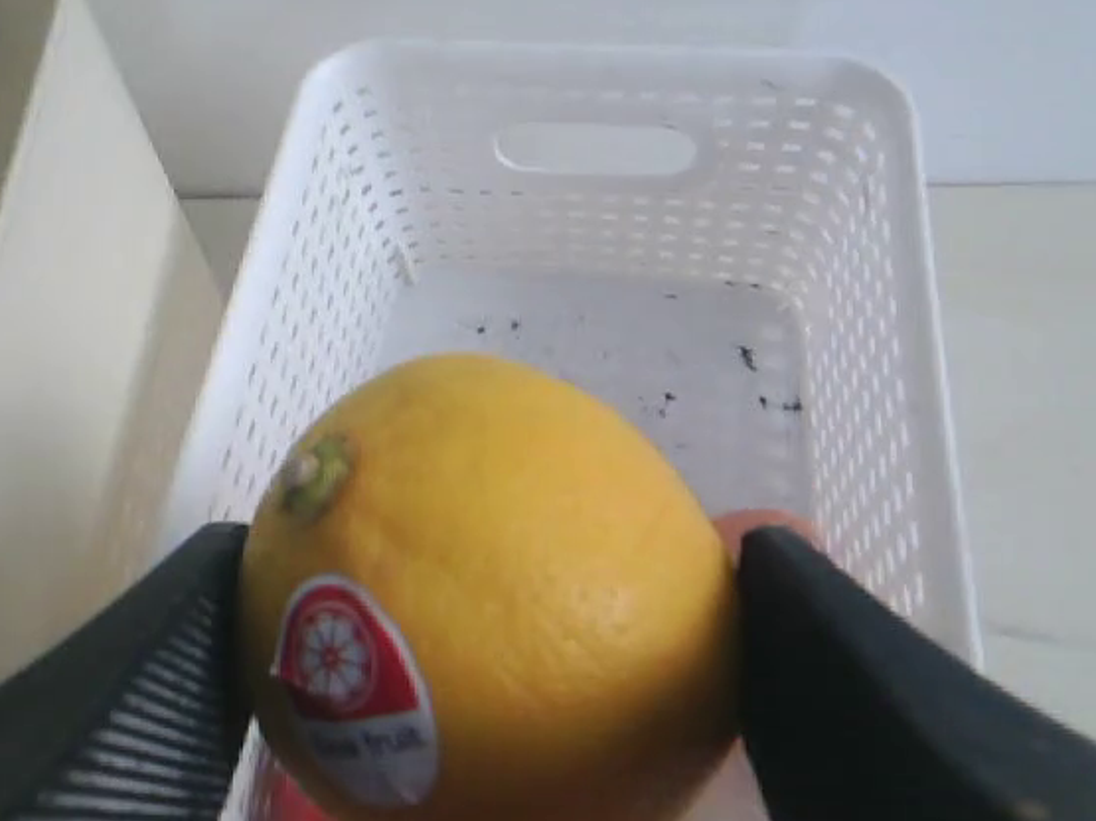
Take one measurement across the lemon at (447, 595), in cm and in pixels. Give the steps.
Actual span ≈ 5.3 cm
Edge pixels: (241, 595), (735, 595)
Span in pixels = 735 - 241 = 494 px
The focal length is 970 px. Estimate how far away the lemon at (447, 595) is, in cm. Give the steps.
Distance = focal length * actual span / span in pixels = 970 * 5.3 / 494 = 10.4 cm
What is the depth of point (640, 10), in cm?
26.4
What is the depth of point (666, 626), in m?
0.10
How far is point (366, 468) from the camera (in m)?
0.10
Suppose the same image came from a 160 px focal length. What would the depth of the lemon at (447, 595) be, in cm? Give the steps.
Distance = focal length * actual span / span in pixels = 160 * 5.3 / 494 = 1.7 cm
